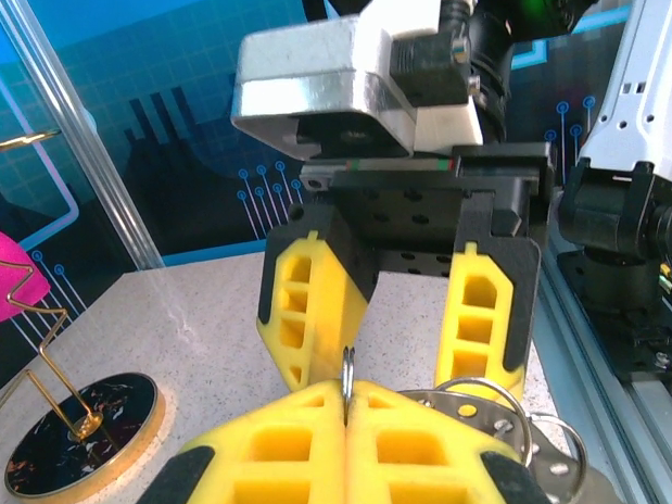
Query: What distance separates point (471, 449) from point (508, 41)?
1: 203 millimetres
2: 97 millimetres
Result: 1
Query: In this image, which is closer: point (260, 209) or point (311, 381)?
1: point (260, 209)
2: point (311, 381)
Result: 2
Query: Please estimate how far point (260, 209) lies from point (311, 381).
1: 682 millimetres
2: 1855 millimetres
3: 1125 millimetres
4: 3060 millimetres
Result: 1
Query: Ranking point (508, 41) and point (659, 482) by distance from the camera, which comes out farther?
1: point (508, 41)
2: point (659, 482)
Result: 2
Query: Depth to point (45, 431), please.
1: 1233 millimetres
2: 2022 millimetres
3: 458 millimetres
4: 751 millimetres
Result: 3
